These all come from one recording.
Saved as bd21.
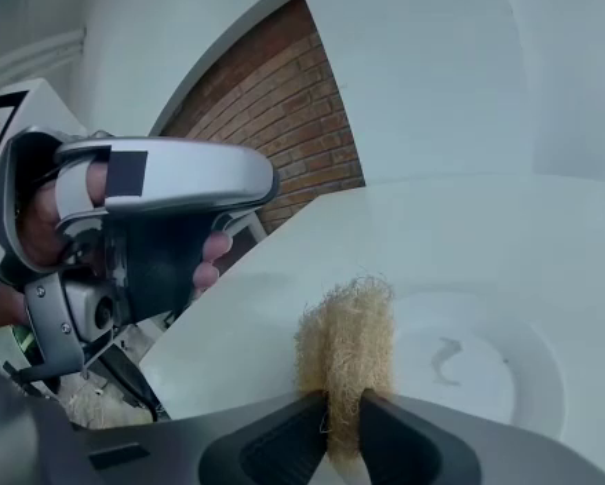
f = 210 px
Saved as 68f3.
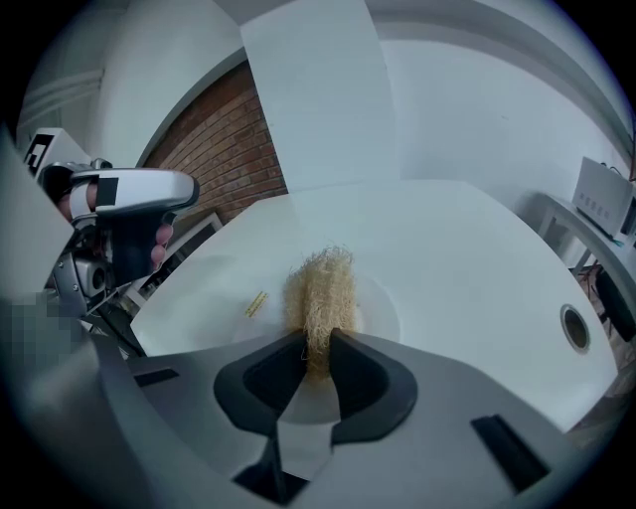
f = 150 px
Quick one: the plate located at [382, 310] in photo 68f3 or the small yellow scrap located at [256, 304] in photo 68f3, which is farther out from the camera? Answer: Probably the small yellow scrap.
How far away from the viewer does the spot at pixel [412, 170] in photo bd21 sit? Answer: The camera is 45.0 centimetres from the spot at pixel [412, 170] in photo bd21.
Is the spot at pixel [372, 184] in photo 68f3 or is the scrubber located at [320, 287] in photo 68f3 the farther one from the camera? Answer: I'd go with the spot at pixel [372, 184] in photo 68f3.
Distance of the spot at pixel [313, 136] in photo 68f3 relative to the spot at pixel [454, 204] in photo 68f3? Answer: I get 42.9 centimetres.
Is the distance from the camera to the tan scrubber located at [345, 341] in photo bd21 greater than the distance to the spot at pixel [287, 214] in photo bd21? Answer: no
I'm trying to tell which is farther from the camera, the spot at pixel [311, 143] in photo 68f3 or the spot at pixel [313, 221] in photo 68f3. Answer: It would be the spot at pixel [311, 143] in photo 68f3.
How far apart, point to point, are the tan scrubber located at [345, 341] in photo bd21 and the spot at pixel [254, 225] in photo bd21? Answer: roughly 107.3 centimetres
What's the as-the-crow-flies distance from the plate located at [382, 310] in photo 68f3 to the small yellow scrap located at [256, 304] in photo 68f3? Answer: Around 14.3 centimetres, point to point.
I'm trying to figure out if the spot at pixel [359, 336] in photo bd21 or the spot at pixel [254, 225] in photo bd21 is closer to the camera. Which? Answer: The spot at pixel [359, 336] in photo bd21, I think.
